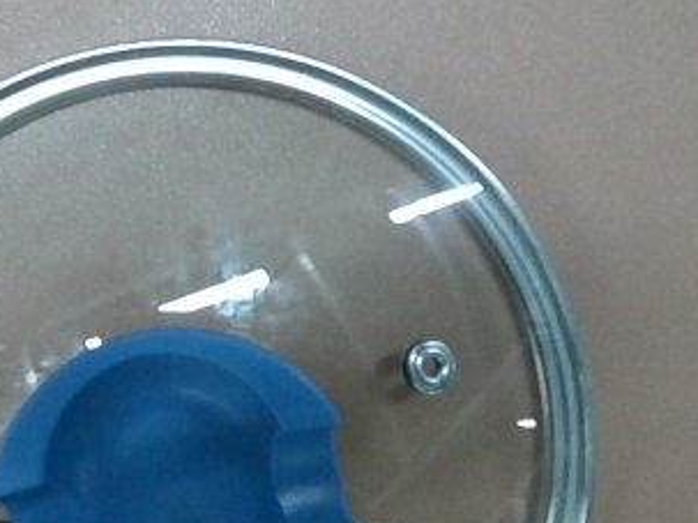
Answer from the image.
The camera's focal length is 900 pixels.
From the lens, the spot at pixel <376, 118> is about 186 millimeters away.
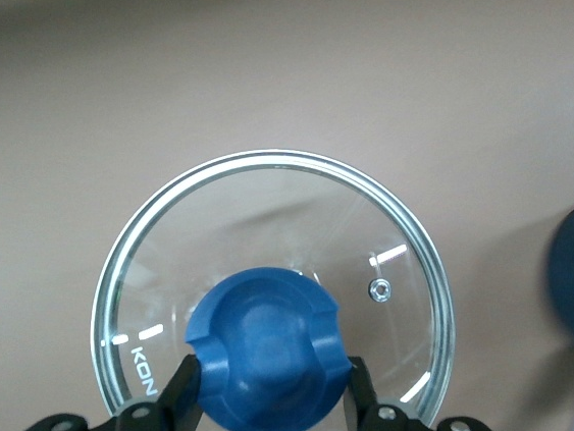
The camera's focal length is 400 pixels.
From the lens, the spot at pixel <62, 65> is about 360 millimeters away.
